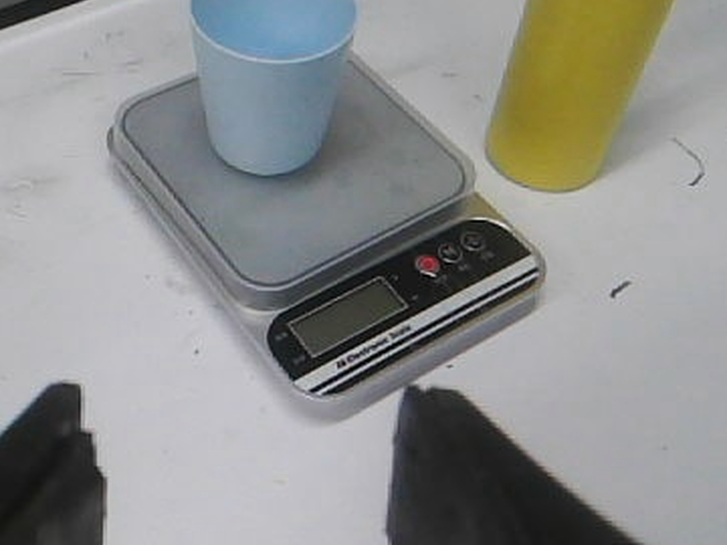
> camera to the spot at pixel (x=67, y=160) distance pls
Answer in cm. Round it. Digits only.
52
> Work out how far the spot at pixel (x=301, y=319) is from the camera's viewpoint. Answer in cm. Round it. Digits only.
45
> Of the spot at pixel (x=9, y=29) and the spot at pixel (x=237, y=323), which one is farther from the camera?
spot at pixel (x=9, y=29)
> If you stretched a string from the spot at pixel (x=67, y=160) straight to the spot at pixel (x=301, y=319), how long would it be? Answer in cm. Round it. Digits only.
17
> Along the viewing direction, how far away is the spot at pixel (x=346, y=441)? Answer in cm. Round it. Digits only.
43
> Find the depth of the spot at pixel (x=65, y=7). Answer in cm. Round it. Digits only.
61
